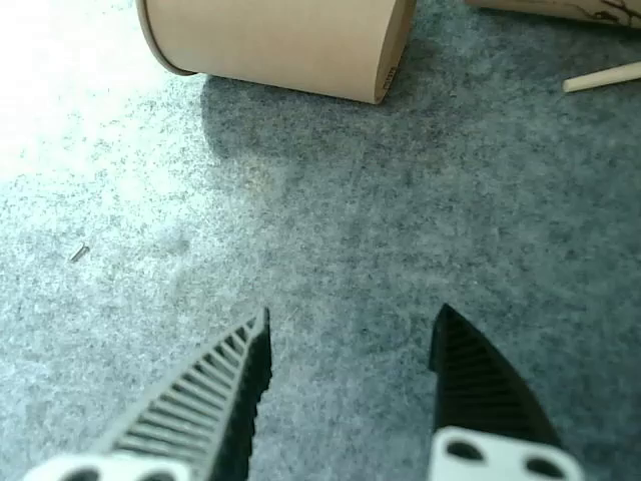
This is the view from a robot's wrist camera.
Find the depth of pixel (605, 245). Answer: about 5.5 inches
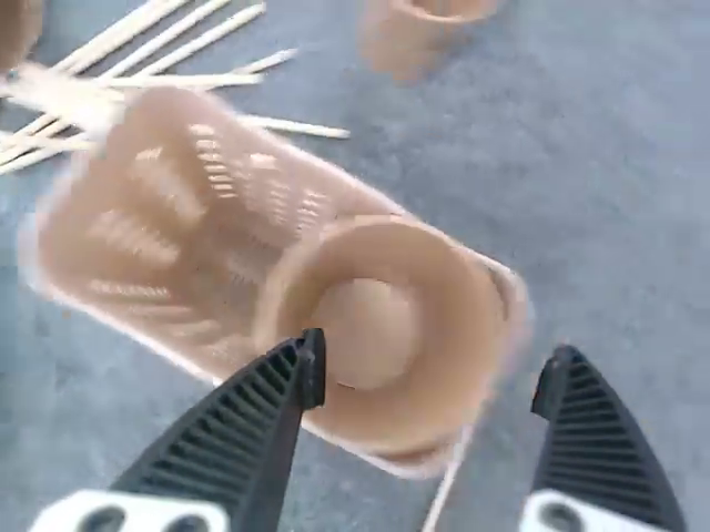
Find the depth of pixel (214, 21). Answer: about 13.0 inches
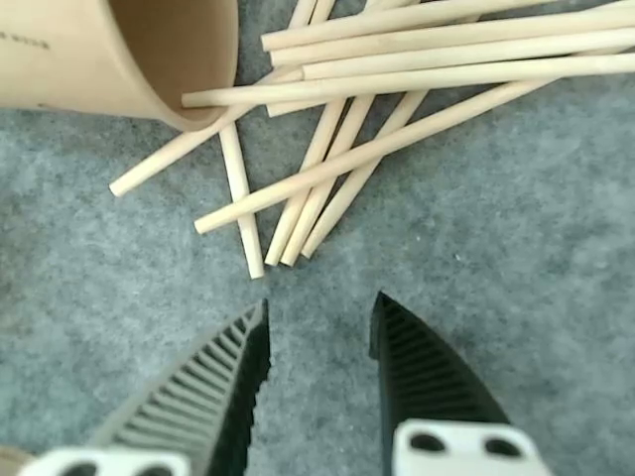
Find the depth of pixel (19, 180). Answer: about 5.1 inches
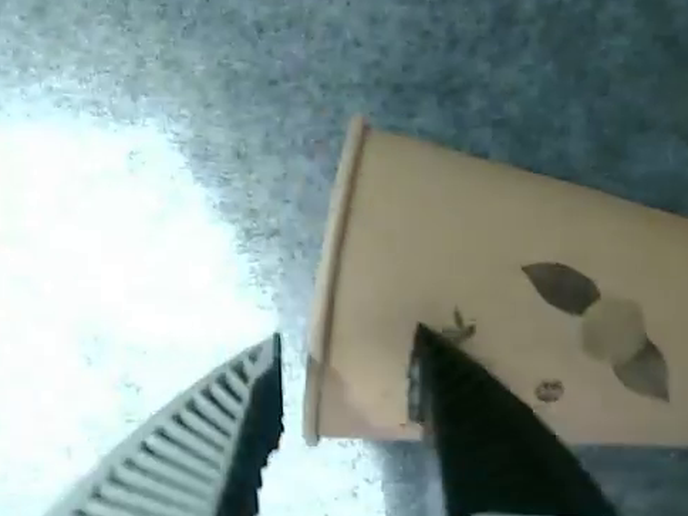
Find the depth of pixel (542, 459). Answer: about 3.6 inches
